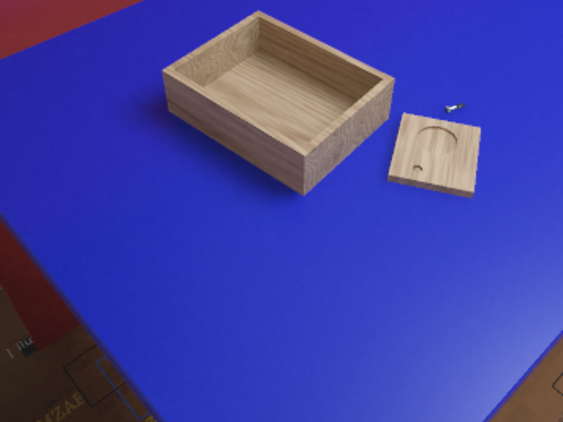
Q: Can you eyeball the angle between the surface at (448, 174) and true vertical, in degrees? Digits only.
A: 90
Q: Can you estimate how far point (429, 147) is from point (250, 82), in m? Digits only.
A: 0.224
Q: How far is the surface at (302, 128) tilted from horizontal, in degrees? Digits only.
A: 0
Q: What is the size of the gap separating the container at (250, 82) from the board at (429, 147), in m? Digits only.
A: 0.015
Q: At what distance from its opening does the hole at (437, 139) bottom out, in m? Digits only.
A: 0.004
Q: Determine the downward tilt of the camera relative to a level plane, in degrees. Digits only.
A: 51
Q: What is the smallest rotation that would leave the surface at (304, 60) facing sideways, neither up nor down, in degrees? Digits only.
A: 0
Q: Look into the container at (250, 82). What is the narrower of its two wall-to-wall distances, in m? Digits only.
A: 0.137
